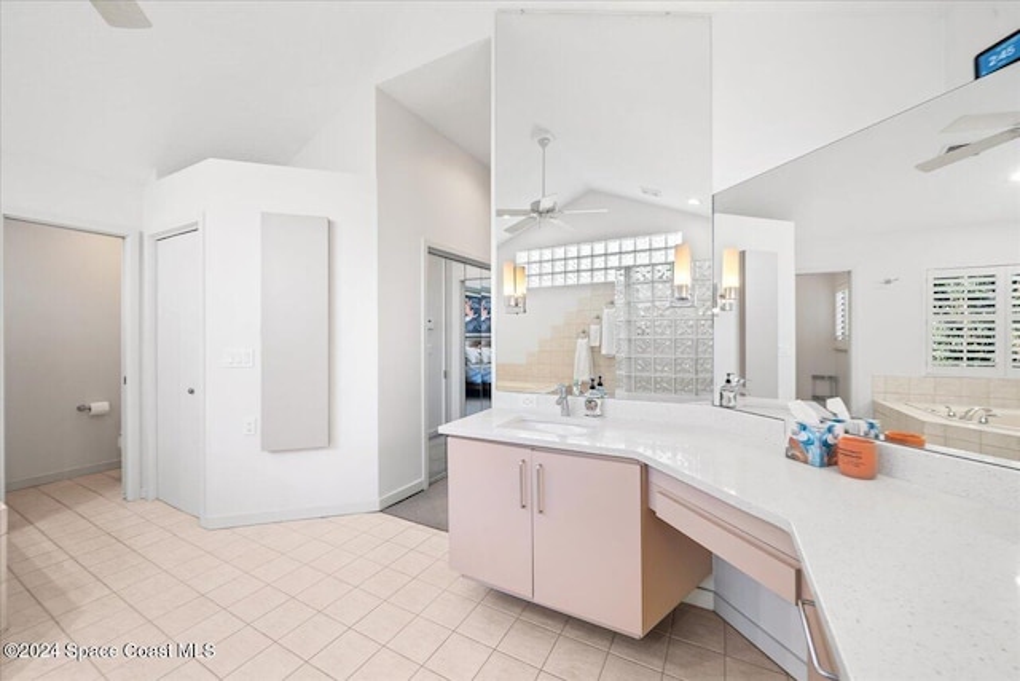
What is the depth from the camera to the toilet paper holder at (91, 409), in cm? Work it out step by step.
Opposite edges: (76, 410), (110, 406)
Real span across the view ≈ 31.4 cm
Apparent span = √((110 − 76)² + (410 − 406)²) = 34 px
Focal length ≈ 410 px
Depth = focal length × real span / apparent span = 410 × 31.4 / 34 = 378.6 cm
